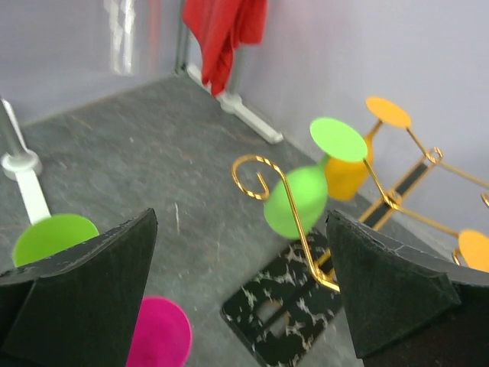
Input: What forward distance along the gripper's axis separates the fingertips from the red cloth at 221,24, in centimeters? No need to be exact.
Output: 43 centimeters
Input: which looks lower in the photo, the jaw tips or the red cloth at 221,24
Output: the jaw tips
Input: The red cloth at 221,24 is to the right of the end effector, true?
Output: no
